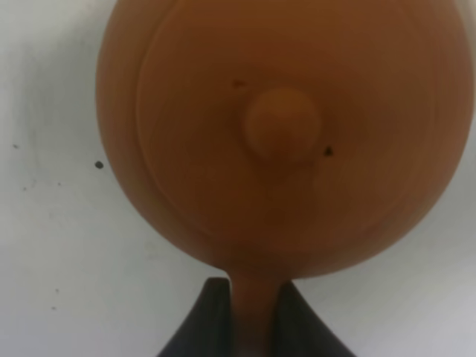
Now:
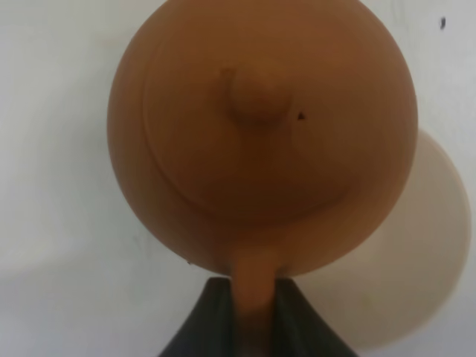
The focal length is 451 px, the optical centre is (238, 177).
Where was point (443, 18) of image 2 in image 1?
out of view
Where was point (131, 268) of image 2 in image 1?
[29, 218]
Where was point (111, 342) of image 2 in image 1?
[36, 312]
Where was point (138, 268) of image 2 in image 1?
[39, 216]
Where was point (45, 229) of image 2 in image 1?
out of view
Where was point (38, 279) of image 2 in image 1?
out of view
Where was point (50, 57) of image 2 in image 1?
out of view
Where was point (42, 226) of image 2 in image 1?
out of view
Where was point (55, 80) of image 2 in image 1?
out of view
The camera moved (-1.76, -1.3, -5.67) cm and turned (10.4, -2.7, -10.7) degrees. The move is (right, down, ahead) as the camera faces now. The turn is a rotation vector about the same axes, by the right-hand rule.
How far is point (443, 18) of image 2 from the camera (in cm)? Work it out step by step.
Match in image 1: out of view, so can't triangulate
Depth ≈ 16.9 cm
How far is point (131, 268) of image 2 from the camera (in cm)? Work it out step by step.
Match in image 1: (29, 218)
Lens distortion: small
With the camera's turn undone = (29, 218) rotated by (-10.4, 2.7, 10.7) degrees = (38, 262)
Disparity in x = 38 - 131 = -93 px
Pixels from centre = 38 - 238 = -200 px
Depth = (focal length × move right - pixels from centre × move ahead) / disparity = (451 × (-1.76) - (-200) × (-5.67)) / (-93) = (-793.76 - 1134) / (-93) = -1927.76 / (-93) = 20.7 cm
